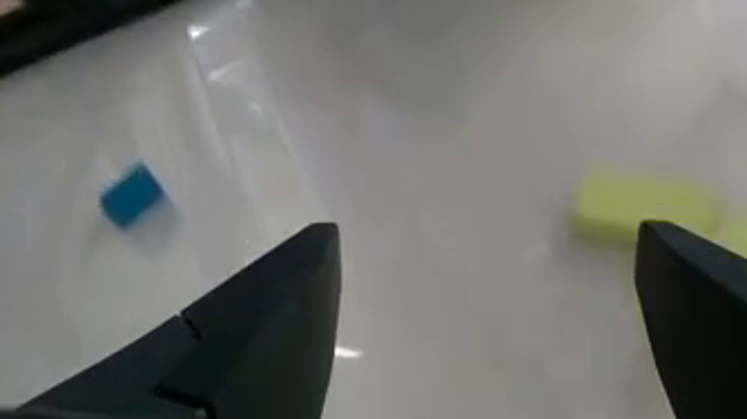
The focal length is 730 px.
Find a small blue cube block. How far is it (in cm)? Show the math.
Pixel: (137, 190)
Edges: (107, 216), (154, 178)
Span in pixels = sqrt((154 - 107)^2 + (216 - 178)^2) = 60 px
Physical span ≈ 3.2 cm
Depth = focal length * physical span / span in pixels = 730 * 3.2 / 60 = 38.9 cm
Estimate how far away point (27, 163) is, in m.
0.474
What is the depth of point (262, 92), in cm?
46.9
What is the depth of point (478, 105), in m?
0.415
